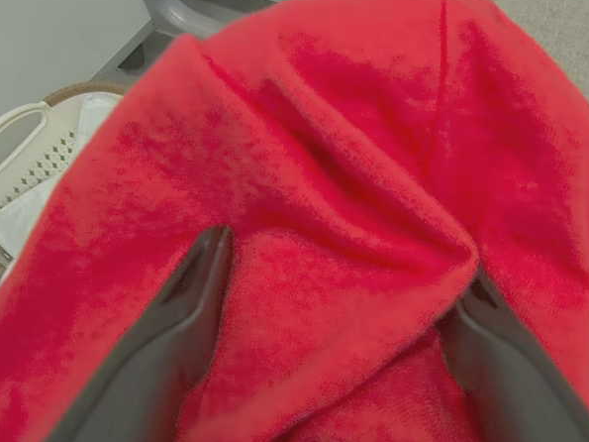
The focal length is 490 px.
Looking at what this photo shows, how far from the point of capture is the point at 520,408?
6.7cm

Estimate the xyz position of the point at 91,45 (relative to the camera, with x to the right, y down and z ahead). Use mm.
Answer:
(-267, -232, 640)

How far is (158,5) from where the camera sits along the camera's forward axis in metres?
0.702

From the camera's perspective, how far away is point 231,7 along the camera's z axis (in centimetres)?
80.6

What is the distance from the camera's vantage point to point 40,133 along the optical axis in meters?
0.565

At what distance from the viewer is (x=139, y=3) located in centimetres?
68.0

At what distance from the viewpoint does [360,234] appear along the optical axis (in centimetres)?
10.0

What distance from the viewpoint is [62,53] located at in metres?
0.606

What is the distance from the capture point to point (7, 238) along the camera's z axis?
49.9 cm

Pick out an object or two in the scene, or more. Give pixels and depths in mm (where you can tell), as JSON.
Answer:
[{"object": "white perforated laundry basket", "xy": [22, 166], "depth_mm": 557}, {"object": "red garment", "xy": [373, 172]}]

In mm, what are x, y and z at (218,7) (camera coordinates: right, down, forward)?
(-127, -358, 809)
